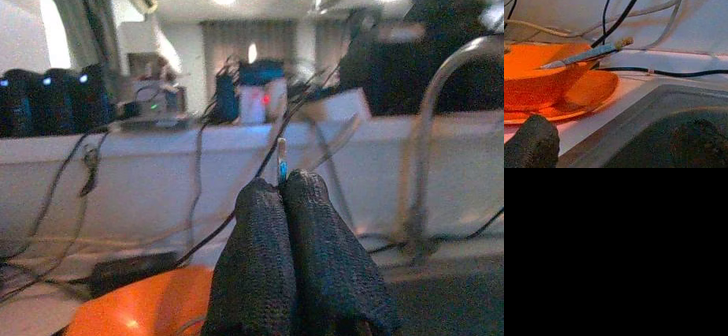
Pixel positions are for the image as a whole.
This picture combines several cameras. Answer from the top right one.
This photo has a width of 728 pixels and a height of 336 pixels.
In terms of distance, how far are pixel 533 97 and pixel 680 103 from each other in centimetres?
17.2

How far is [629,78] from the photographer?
1.476 ft

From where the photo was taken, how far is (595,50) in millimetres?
263

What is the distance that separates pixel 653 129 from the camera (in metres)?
0.31

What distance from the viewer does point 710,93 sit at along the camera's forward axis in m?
0.38

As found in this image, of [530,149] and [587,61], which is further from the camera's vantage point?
[587,61]

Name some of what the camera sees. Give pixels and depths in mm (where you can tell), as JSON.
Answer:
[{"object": "orange bowl", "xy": [521, 79]}, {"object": "orange plate", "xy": [575, 98], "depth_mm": 355}]

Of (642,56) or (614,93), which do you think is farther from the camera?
(642,56)

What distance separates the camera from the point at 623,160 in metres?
0.26

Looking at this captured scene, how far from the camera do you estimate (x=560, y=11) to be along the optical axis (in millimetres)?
546

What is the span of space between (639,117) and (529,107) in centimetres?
11.8

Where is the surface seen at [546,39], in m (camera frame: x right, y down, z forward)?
(-0.134, -0.084, 0.573)

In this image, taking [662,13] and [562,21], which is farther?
[562,21]

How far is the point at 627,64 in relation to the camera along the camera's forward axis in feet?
1.64

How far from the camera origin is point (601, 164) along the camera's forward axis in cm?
23.6

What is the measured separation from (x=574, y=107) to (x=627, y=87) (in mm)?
101

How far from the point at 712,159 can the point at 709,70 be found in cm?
38.0

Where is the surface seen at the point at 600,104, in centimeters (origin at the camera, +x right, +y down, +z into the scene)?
(-1.8, 2.3, 32.5)
